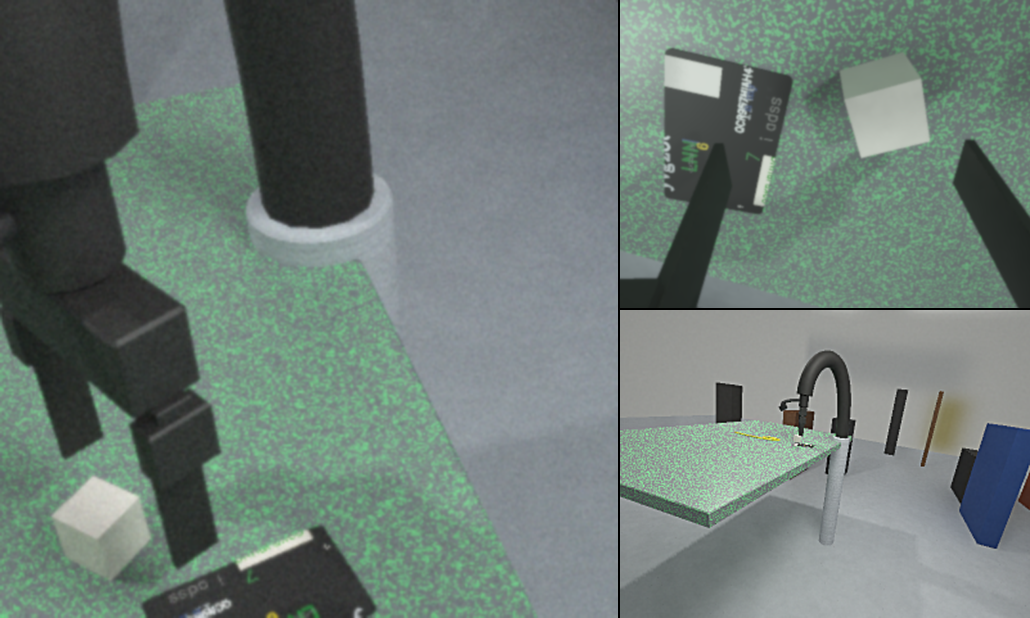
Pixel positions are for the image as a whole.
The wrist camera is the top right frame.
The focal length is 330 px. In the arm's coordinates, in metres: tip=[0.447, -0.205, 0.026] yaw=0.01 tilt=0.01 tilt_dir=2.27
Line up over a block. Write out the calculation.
Block: pixel (885, 105)
Going straight down, the gripper lands at: (837, 115)
Gap right in the image ≈ 0.015 m
Gap up in the image ≈ 0.019 m
Image right, in the arm's axes = (cos(yaw), sin(yaw)) = (cos(0.01), sin(0.01)) = (1.000, 0.010)
Image up, in the arm's axes = (-sin(yaw), cos(yaw)) = (-0.010, 1.000)
Move = gap right × image right + gap up × image up = 0.015 × (1.000, 0.010) + 0.019 × (-0.010, 1.000) = (0.015, 0.019) m
New position = tip + move = (0.447, -0.205) + (0.015, 0.019) = (0.462, -0.186) m
Length of the move = √(0.015² + 0.019²) = 0.024 m
Lined up before moving (within 0.02 m)? 0.024 ≥ 0.02, so no
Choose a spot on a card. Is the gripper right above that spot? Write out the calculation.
Card: pixel (725, 116)
Going straight down, the gripper lands at: (837, 115)
Gap right in the image ≈ -0.051 m
Gap up in the image ≈ 0.000 m
Image right, in the arm's axes = (cos(yaw), sin(yaw)) = (cos(0.01), sin(0.01)) = (1.000, 0.010)
Image up, in the arm's axes = (-sin(yaw), cos(yaw)) = (-0.010, 1.000)
Move = gap right × image right + gap up × image up = -0.051 × (1.000, 0.010) + 0.000 × (-0.010, 1.000) = (-0.051, -0.001) m
New position = tip + move = (0.447, -0.205) + (-0.051, -0.001) = (0.396, -0.206) m
Length of the move = √((-0.051)² + (-0.001)²) = 0.051 m
Lined up (within 0.02 m)? 0.051 ≥ 0.02, so no
